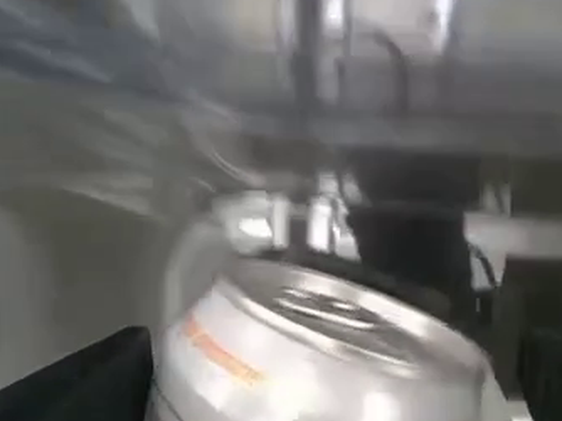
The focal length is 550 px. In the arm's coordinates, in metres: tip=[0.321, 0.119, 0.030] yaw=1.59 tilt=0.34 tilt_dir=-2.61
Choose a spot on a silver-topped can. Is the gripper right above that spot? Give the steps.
Silver-topped can: pixel (310, 411)
Spot straight below the gripper: (347, 352)
Gap right in the image ≈ -0.004 m
Gap up in the image ≈ -0.005 m
Image right, in the arm's axes = (cos(yaw), sin(yaw)) = (cos(1.59), sin(1.59)) = (-0.019, 1.000)
Image up, in the arm's axes = (-sin(yaw), cos(yaw)) = (-1.000, -0.019)
Move = gap right · image right + gap up · image up = -0.004 · (-0.019, 1.000) + (-0.005) · (-1.000, -0.019) = (0.005, -0.004) m
Target = tip + move = (0.321, 0.119) + (0.005, -0.004) = (0.326, 0.115) m
Length of the move = √(0.005² + (-0.004)²) = 0.006 m
Lined up (within 0.02 m)? 0.006 < 0.02, so yes
